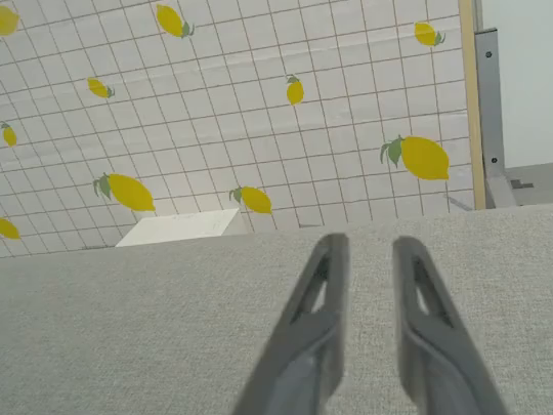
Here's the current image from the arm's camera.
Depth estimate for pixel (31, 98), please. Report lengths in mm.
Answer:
Looks like 1005 millimetres.
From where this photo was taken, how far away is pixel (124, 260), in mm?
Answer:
That's 460 millimetres.
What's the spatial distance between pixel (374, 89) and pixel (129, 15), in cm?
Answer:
Straight line: 42.1 centimetres.
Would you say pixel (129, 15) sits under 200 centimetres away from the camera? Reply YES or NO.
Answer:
YES
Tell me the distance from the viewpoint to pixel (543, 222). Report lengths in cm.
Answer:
Depth: 34.2 centimetres.
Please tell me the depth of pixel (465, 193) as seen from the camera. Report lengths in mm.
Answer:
The camera is 864 millimetres from pixel (465, 193).
